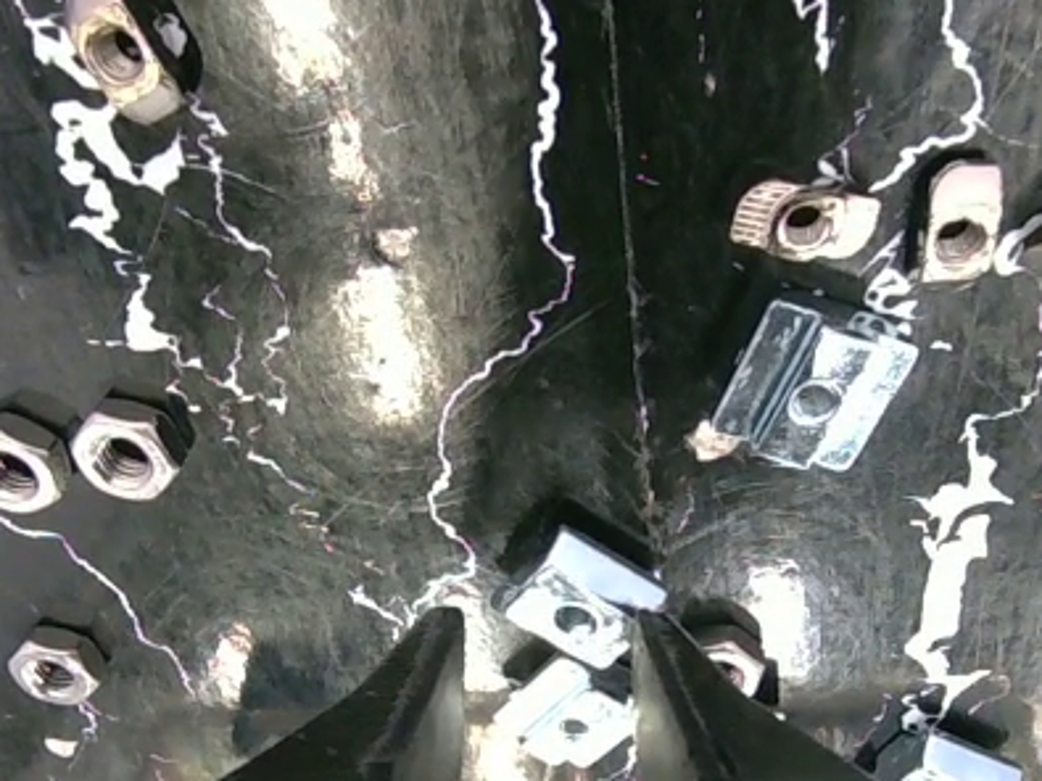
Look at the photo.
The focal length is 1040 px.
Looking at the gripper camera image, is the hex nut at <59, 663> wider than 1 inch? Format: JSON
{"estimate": false}
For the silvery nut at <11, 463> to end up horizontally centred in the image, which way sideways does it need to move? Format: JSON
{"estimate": "right"}
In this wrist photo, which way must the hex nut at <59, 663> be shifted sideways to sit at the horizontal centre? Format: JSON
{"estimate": "right"}
